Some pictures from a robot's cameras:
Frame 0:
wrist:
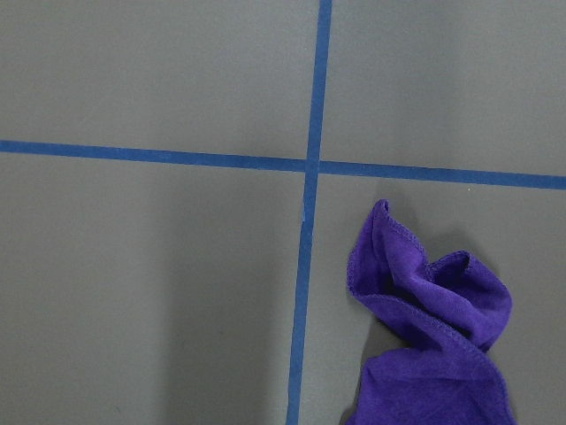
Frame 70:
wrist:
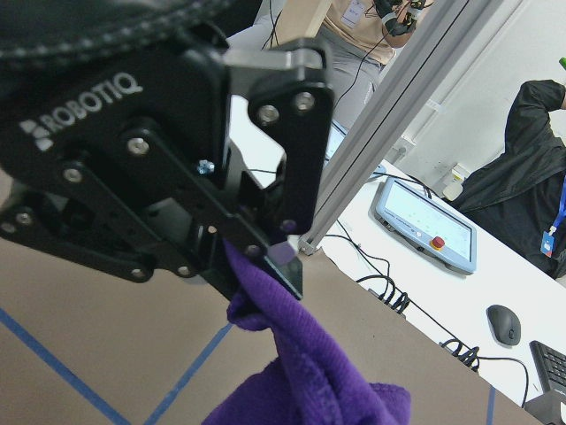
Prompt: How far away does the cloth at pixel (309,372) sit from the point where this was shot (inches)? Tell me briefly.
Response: Close to 5.8 inches.

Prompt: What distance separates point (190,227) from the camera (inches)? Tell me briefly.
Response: Approximately 5.9 inches.

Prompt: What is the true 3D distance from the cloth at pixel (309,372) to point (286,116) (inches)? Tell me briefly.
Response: About 3.6 inches.

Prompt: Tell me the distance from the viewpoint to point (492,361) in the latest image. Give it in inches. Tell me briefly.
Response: About 34.2 inches.

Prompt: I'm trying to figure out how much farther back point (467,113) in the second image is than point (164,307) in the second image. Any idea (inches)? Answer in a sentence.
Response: I'd say 69.7 inches.

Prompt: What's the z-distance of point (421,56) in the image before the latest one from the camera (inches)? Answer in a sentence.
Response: The depth is 12.6 inches.

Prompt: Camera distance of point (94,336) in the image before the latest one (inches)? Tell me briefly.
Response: Close to 13.4 inches.

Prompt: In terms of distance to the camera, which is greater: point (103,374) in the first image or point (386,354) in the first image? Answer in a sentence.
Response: Point (103,374) in the first image is farther.

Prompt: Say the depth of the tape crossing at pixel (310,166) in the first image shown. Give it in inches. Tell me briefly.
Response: Estimated at 12.8 inches.

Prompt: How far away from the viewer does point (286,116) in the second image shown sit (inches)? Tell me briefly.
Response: Approximately 4.5 inches.

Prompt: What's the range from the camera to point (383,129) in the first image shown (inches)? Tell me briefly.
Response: Approximately 12.7 inches.

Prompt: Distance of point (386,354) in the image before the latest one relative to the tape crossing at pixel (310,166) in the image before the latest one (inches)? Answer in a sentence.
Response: It's about 5.9 inches.

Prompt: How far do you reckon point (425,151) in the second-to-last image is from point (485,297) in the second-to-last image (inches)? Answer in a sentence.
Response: The distance is about 4.6 inches.

